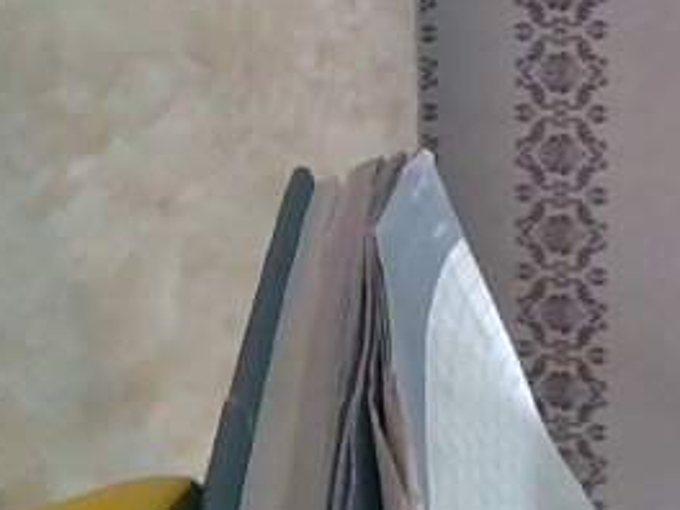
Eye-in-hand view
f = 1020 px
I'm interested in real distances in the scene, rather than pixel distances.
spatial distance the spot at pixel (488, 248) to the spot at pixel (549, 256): 5.0 centimetres
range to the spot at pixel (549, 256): 74.4 centimetres
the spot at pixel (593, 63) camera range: 70.1 centimetres
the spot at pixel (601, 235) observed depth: 72.0 centimetres
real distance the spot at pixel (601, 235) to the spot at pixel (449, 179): 12.7 centimetres
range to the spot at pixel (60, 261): 43.0 centimetres
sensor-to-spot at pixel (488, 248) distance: 76.9 centimetres
